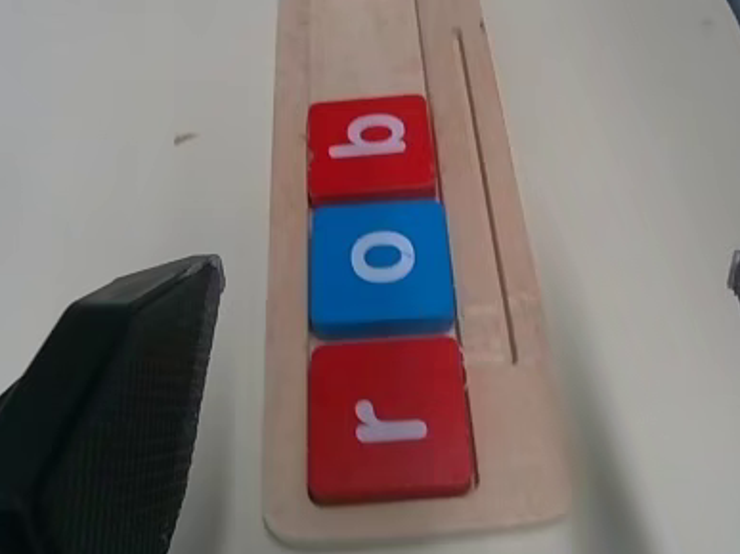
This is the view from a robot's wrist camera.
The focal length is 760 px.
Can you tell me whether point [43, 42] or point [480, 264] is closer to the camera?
point [480, 264]
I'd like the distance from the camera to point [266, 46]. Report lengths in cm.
20.7cm
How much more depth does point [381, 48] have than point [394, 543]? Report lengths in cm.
6.3cm
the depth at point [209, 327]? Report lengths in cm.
10.5cm
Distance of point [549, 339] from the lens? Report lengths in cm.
15.0cm
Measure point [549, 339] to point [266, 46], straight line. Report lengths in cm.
11.5cm
